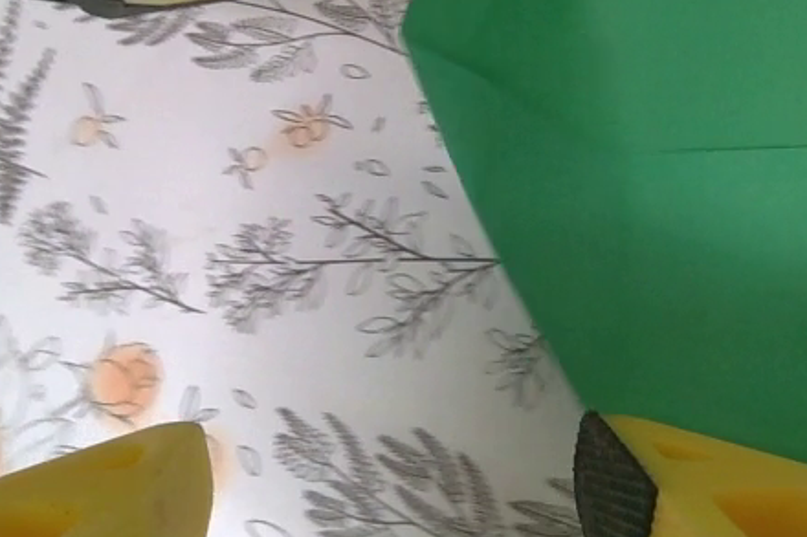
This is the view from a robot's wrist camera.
the green sheet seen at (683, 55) left-right relation to gripper = right
depth to the green sheet (cm) = 13.2
